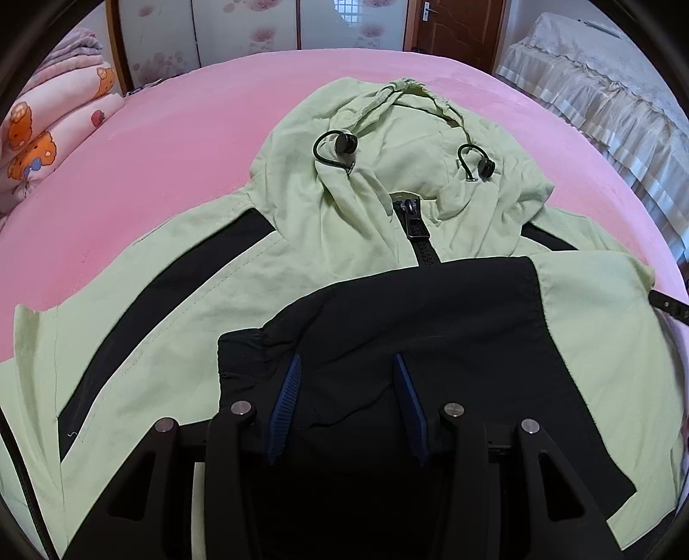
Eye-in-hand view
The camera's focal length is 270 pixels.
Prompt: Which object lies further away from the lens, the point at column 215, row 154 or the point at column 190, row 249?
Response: The point at column 215, row 154

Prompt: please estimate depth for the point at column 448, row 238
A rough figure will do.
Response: Around 16 cm

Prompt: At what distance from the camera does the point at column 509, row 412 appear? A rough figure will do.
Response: Around 10 cm

